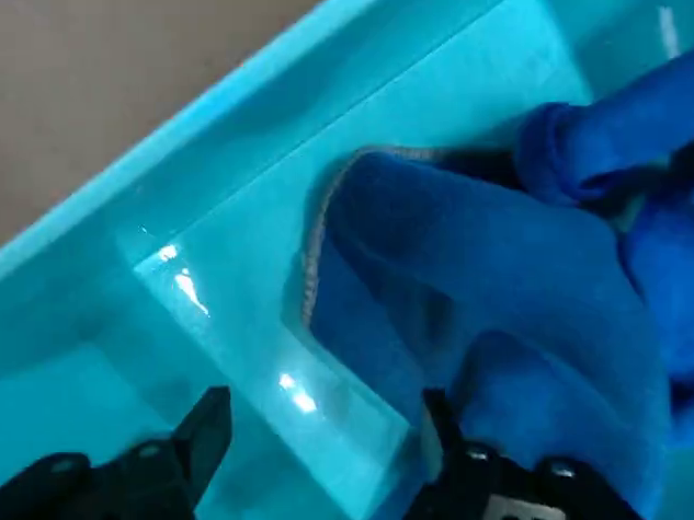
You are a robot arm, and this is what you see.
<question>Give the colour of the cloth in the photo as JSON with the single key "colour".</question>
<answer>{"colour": "blue"}</answer>
<question>Which of the point at column 373, row 446 and the point at column 661, row 292 is at the front, depth-wise? Use a full sentence.</question>
<answer>From the camera's viewpoint, the closer of the point at column 373, row 446 and the point at column 661, row 292 is the point at column 661, row 292.</answer>
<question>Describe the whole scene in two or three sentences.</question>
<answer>A crumpled blue cloth with a greyish stitched edge lies in a shiny turquoise plastic container. Two black gripper fingers reach in from the bottom of the view, the right one against the cloth. A plain brownish surface shows outside the container at the top left.</answer>
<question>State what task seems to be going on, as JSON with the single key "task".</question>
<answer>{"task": "handling a piece of fabric in a plastic container with a gripper, perhaps picking it up or putting it down"}</answer>
<question>What's the depth of the point at column 644, row 231 in this frame in centimeters? Use a full sentence.</question>
<answer>Seen from the camera, the point at column 644, row 231 lies at a depth of 14.1 cm.</answer>
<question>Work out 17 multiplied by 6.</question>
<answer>102</answer>
<question>Depth-wise, how much farther is the point at column 92, row 338 than the spot at pixel column 490, row 292 in centimeters? Use a full sentence.</question>
<answer>The point at column 92, row 338 is farther from the camera than the spot at pixel column 490, row 292 by 3.8 cm.</answer>
<question>In terms of distance to the camera, which is greater: the point at column 547, row 148 or the point at column 276, row 339? Use a full sentence.</question>
<answer>In terms of distance to the camera, between the point at column 547, row 148 and the point at column 276, row 339 the larger belongs to the point at column 276, row 339.</answer>
